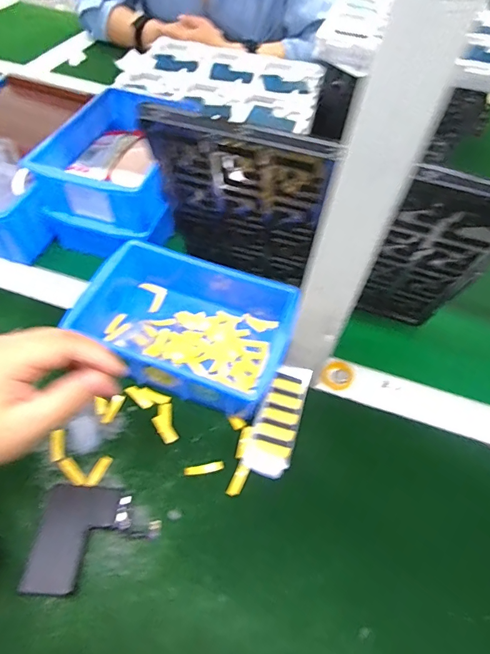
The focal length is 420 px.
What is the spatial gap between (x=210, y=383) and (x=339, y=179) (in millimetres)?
211

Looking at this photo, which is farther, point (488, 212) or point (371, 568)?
point (371, 568)

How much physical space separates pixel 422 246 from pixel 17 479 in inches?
15.73

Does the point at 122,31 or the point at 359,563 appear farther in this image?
the point at 122,31

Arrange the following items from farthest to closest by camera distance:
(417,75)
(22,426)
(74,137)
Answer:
1. (74,137)
2. (22,426)
3. (417,75)

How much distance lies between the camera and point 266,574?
33.0 cm

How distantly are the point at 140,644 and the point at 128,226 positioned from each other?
386 millimetres

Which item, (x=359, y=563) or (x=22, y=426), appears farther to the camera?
(x=359, y=563)

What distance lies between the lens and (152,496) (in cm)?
35.6

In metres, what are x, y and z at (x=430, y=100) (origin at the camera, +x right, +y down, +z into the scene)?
(0.090, -0.110, 0.202)

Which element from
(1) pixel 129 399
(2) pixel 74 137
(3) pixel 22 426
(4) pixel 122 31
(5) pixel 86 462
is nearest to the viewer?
(3) pixel 22 426

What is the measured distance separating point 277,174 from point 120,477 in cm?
28.8

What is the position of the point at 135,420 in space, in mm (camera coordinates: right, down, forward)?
(-104, 89, 398)

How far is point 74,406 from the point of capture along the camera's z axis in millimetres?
260

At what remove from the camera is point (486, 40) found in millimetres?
672

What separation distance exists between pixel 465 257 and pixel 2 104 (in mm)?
660

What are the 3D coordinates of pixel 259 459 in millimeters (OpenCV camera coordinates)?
(12, 117, 369)

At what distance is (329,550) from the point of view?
0.343 m

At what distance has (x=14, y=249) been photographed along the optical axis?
0.512 metres

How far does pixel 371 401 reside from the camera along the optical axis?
428 mm

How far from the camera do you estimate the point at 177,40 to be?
0.787m

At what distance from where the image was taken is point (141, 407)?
0.407m

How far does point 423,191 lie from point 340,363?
0.651ft
